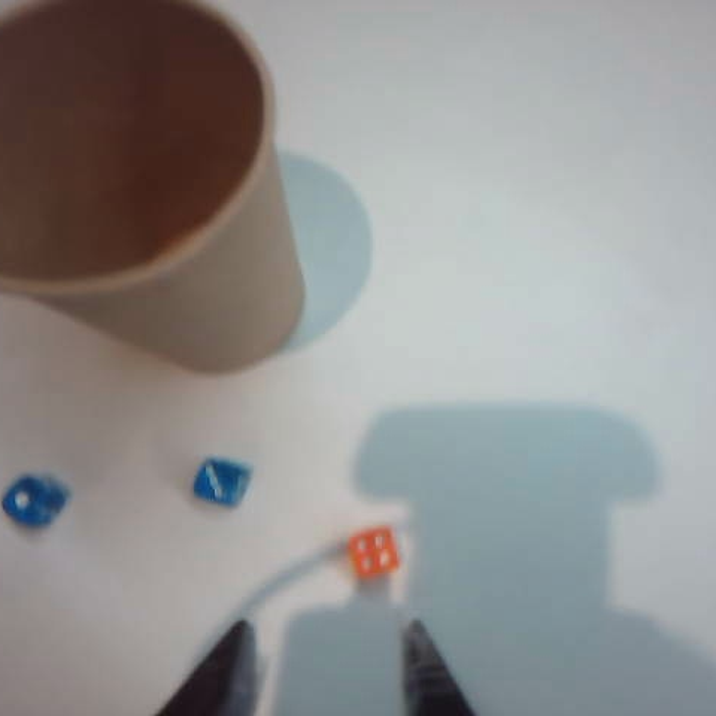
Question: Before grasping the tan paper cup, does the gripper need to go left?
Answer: Yes

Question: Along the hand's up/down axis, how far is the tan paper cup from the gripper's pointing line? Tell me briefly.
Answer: 1.9 cm up.

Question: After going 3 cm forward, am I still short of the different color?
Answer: Yes

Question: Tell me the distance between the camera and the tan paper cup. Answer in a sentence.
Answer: I'd estimate 19.6 cm.

